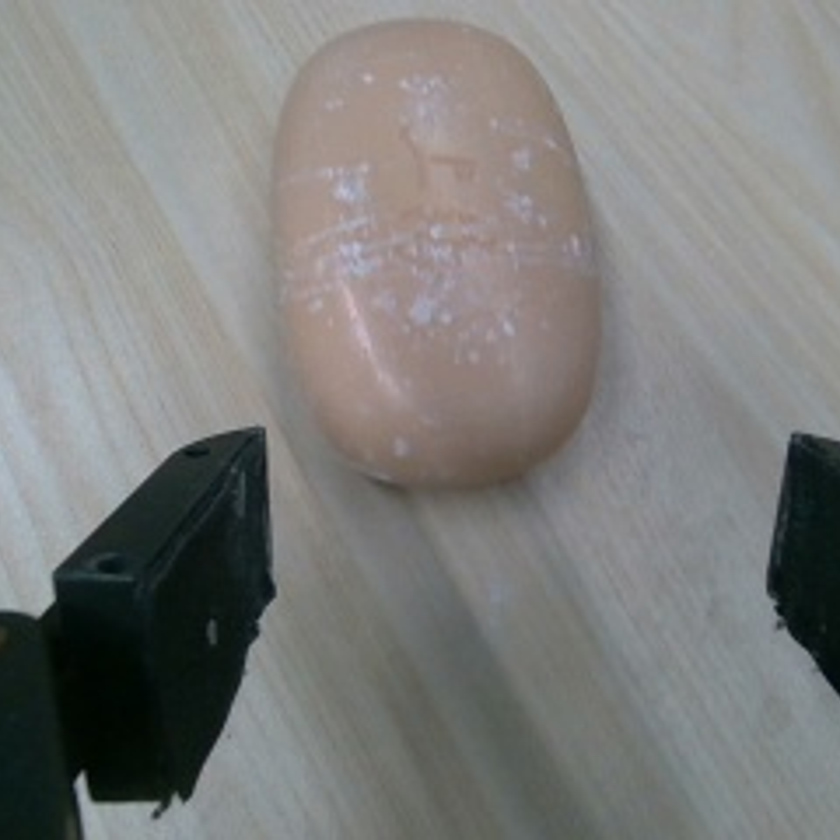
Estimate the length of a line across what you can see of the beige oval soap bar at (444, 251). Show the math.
Actual size ≈ 5.5 cm
Endpoints: (277, 267), (588, 239)
Size in pixels = sqrt((588 - 277)^2 + (267 - 239)^2) = 312 px
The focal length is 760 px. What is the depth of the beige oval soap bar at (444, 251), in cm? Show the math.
Distance from the camera = focal length * actual size / size in pixels = 760 * 5.5 / 312 = 13.4 cm
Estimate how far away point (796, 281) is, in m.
0.16
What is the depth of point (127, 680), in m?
0.07
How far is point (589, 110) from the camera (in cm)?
16.9
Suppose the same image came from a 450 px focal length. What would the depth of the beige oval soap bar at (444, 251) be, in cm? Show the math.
Distance from the camera = focal length * actual size / size in pixels = 450 * 5.5 / 312 = 7.9 cm
